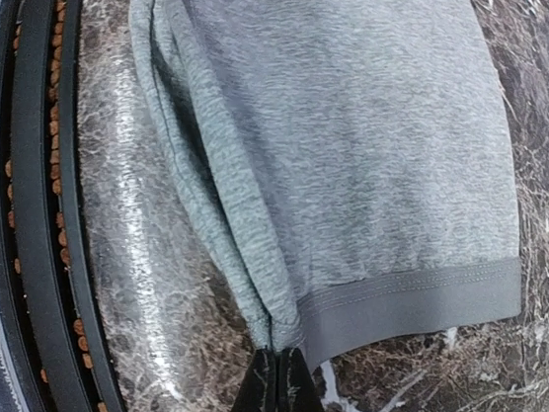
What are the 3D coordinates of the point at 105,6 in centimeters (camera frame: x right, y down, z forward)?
(-8.9, -10.5, 14.2)

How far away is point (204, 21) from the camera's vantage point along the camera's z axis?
0.421ft

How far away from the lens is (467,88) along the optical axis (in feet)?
0.49

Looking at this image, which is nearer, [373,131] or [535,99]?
[373,131]

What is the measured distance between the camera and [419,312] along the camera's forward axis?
14.6 cm

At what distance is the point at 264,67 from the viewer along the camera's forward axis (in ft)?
0.44

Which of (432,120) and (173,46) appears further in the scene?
(432,120)

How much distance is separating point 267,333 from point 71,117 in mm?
130

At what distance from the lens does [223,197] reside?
0.377ft

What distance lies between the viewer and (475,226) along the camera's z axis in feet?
0.48

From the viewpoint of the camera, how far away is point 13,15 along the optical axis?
0.14 meters

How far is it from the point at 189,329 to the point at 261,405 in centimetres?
8.0

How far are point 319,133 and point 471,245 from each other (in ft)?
0.31

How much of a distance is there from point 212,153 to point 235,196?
0.02 metres

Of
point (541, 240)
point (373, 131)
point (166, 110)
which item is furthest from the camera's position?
point (541, 240)

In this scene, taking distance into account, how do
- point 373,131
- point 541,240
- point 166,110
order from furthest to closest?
1. point 541,240
2. point 373,131
3. point 166,110

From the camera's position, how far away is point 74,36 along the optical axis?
0.457 ft

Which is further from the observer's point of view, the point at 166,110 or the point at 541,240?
the point at 541,240

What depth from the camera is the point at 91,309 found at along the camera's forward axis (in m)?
0.13

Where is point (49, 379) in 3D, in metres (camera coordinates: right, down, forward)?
(-0.112, 0.086, 0.128)

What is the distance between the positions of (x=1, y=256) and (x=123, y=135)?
0.09 meters

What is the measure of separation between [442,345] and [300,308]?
0.278 feet

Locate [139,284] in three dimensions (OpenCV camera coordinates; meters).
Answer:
(-0.059, 0.034, 0.137)
